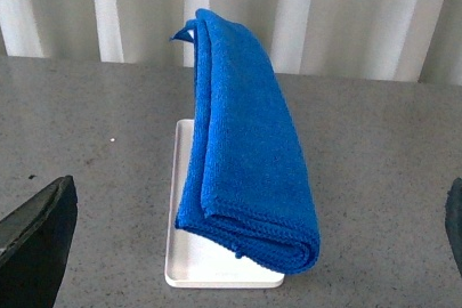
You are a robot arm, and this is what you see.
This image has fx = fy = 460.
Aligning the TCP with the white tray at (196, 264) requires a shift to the left.
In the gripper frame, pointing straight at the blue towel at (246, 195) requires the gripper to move down.
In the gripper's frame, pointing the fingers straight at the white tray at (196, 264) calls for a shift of 2.6 cm to the left and 26.9 cm down.
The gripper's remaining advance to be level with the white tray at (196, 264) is 20.8 cm.
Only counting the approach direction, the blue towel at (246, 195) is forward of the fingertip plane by 15.3 cm.
